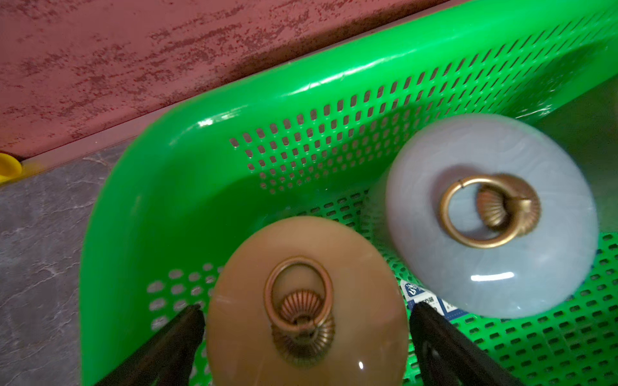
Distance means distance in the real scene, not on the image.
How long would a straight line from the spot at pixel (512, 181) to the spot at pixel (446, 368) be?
6.8 cm
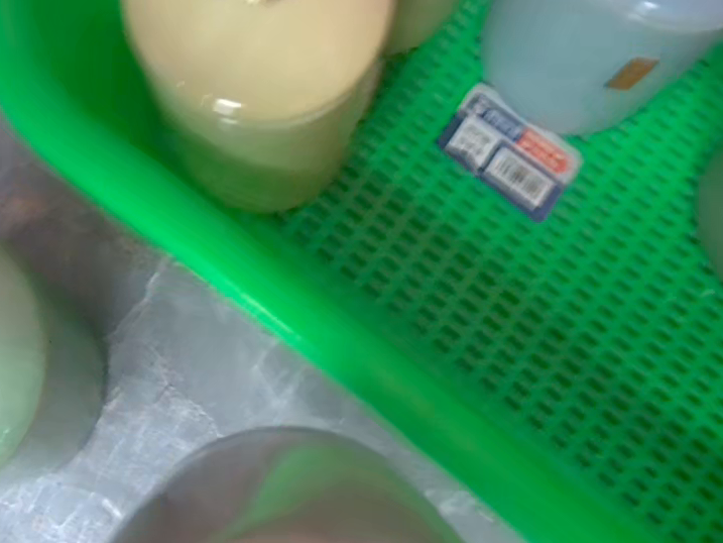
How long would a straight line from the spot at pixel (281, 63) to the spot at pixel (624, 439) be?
19.5 cm
